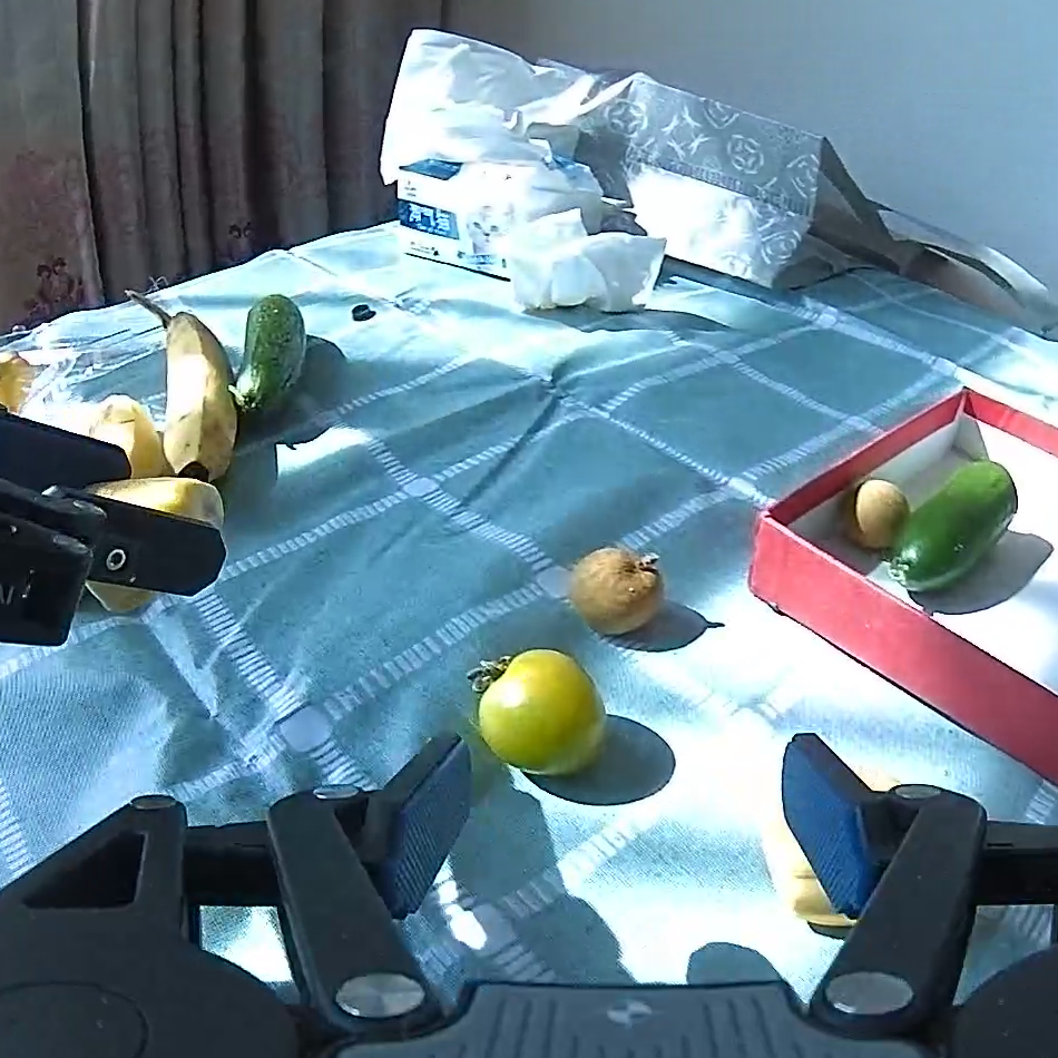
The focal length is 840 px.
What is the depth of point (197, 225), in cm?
92.3
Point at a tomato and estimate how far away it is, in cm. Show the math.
Pixel: (544, 722)
Edges: (477, 718), (603, 708)
Size in pixels = √((603 − 477)² + (718 − 708)²) = 126 px
Physical size ≈ 3.5 cm
Depth = focal length × physical size / size in pixels = 840 × 3.5 / 126 = 23.3 cm
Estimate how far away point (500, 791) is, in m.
0.23
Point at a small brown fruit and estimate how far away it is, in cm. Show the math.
Pixel: (618, 590)
Edges: (572, 603), (661, 577)
Size in pixels = √((661 − 572)² + (603 − 577)²) = 93 px
Physical size ≈ 3.1 cm
Depth = focal length × physical size / size in pixels = 840 × 3.1 / 93 = 28.0 cm
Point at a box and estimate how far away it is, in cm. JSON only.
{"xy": [946, 636], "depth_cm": 24.2}
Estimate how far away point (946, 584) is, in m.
0.29
